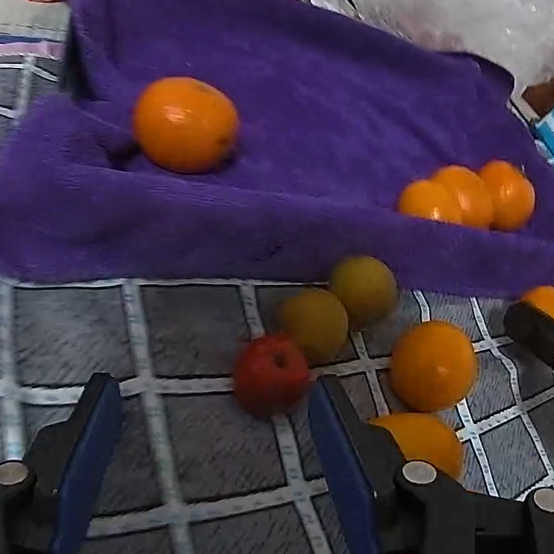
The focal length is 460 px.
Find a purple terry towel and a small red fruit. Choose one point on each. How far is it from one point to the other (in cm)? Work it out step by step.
Purple terry towel: at (349, 111), depth ≈ 26.5 cm
Small red fruit: at (270, 377), depth ≈ 12.8 cm
Gap in the image plane ≈ 14.5 cm
Depth gap = 26.5 - 12.8 = 13.7 cm
Straight-line distance = √(gap in the image plane² + depth gap²) = √(14.5² + 13.7²) = 19.9 cm
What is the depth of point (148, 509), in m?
0.107
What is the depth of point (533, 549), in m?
0.051
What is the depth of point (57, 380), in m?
0.122
